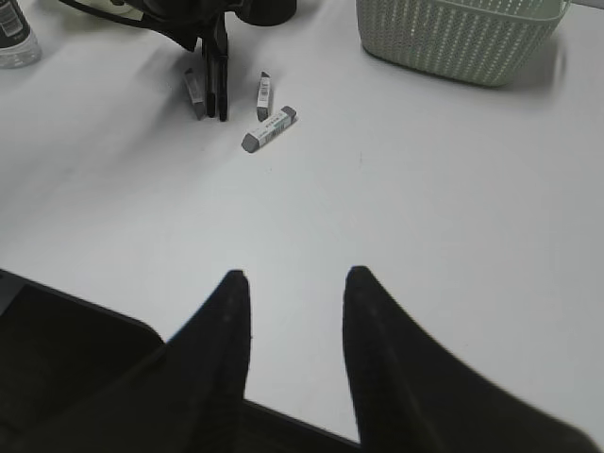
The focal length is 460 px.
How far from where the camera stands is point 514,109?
1.529 feet

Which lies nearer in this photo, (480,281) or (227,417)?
(227,417)

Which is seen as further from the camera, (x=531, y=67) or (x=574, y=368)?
(x=531, y=67)

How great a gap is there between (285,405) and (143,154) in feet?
0.834

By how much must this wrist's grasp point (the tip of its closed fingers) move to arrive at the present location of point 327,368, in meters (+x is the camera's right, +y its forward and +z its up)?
(0.017, 0.200, -0.085)

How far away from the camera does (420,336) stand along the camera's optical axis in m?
0.086

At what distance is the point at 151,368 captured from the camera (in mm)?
75

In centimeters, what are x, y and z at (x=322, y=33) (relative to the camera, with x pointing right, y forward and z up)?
(2.1, 53.3, 20.2)

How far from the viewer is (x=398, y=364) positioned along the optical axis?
7.7 centimetres

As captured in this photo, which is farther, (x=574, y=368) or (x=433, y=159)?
(x=433, y=159)

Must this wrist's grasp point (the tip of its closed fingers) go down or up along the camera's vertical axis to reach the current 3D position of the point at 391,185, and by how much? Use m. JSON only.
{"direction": "up", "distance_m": 0.047}

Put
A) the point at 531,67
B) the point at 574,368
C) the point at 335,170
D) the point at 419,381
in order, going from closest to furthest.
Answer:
the point at 419,381 < the point at 574,368 < the point at 335,170 < the point at 531,67

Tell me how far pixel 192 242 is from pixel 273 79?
0.676 feet

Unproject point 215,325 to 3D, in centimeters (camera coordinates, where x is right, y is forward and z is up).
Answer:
(-1.7, 8.9, -2.2)

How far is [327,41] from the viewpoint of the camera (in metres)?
0.525

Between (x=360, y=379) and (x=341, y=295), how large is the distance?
253mm

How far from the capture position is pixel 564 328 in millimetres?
339

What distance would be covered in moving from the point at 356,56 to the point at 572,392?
0.373m

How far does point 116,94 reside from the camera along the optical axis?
470 mm

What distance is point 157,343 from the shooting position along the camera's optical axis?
0.331m

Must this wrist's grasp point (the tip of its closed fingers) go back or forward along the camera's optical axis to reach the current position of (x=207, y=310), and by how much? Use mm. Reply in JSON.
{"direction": "back", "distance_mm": 26}

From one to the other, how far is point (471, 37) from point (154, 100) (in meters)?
0.313

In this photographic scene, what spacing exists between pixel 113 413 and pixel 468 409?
48 mm

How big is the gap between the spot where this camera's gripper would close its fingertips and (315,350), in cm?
22.0

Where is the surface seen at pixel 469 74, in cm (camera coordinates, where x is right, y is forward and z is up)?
(16.8, 47.3, 13.7)

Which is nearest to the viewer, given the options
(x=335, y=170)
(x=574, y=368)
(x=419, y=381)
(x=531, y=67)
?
(x=419, y=381)

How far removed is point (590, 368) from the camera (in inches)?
12.71
